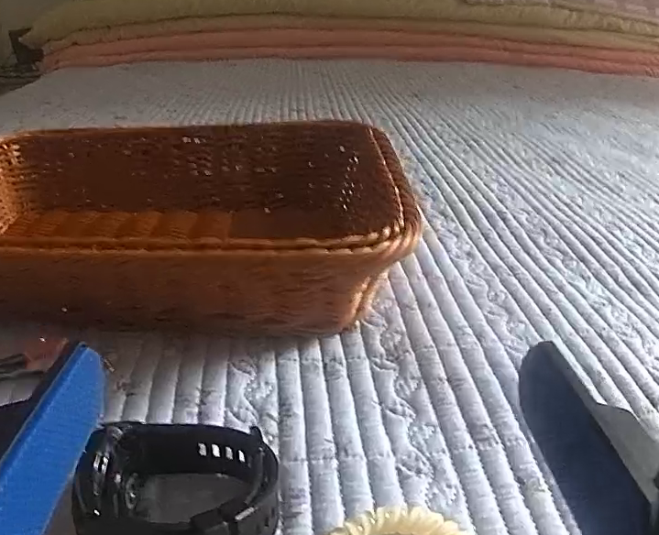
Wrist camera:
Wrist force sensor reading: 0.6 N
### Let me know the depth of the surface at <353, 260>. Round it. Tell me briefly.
Roughly 22cm from the viewpoint.

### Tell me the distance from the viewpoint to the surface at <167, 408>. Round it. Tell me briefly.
I'd estimate 22cm.

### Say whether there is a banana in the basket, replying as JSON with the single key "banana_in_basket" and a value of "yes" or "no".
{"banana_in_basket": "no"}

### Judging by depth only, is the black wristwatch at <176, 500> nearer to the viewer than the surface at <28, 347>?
yes

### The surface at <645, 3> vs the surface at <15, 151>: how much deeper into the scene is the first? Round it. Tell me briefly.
It's 78cm farther away.

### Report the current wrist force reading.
0.6 N

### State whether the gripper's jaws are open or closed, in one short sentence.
The gripper is open.

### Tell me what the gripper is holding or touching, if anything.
The gripper doesn't appear to be holding anything.

